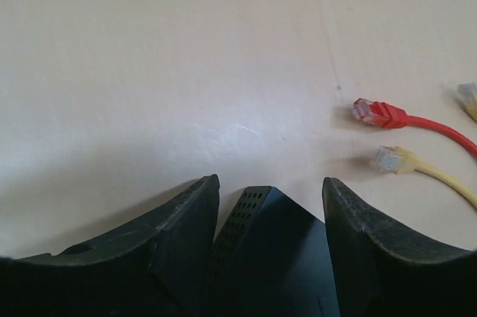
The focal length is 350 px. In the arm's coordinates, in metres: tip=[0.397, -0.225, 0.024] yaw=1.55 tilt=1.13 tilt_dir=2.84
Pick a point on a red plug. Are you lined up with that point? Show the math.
Red plug: pixel (377, 114)
Where the gripper would land if it went straight down: (269, 183)
Gap right in the image ≈ 0.072 m
Gap up in the image ≈ 0.042 m
Image right, in the arm's axes = (cos(yaw), sin(yaw)) = (cos(1.55), sin(1.55)) = (0.021, 1.000)
Image up, in the arm's axes = (-sin(yaw), cos(yaw)) = (-1.000, 0.021)
Move = gap right × image right + gap up × image up = 0.072 × (0.021, 1.000) + 0.042 × (-1.000, 0.021) = (-0.040, 0.073) m
Goal = tip + move = (0.397, -0.225) + (-0.040, 0.073) = (0.357, -0.152) m
Distance to move = √((-0.040)² + 0.073²) = 0.083 m
Lined up (within 0.02 m)? 0.083 ≥ 0.02, so no
